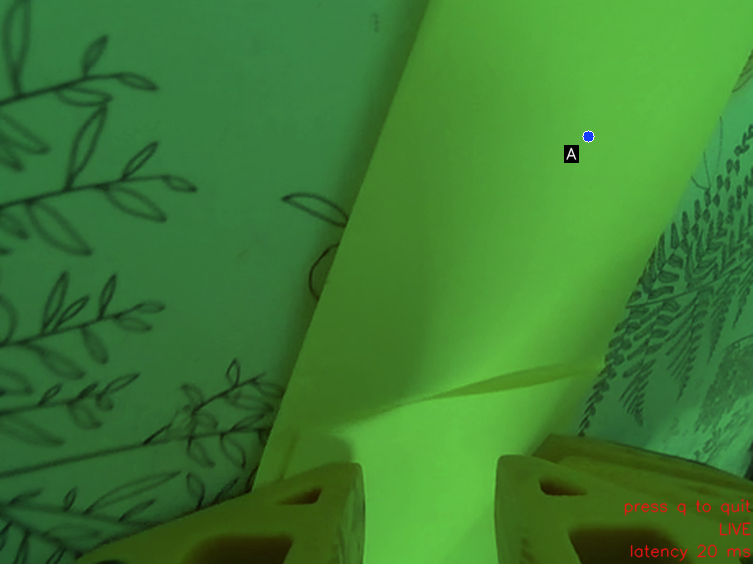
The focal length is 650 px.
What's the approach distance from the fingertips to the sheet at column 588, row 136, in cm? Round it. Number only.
3

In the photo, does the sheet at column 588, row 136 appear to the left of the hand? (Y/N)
N

